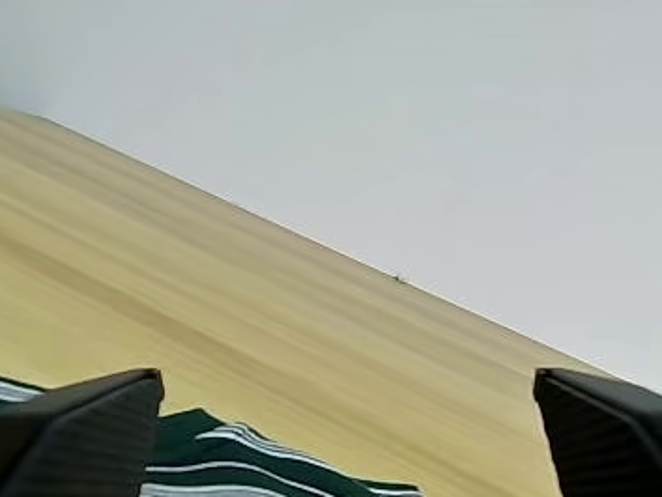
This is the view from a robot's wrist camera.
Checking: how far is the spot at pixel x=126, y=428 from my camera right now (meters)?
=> roughly 0.085 m
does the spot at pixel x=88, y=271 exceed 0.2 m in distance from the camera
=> yep
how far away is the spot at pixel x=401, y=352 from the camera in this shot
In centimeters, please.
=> roughly 46.6 cm
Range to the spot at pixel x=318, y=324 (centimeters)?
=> roughly 46.0 cm
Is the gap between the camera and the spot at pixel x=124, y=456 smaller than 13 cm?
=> yep
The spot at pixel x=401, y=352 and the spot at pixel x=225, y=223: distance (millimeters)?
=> roughly 276 mm
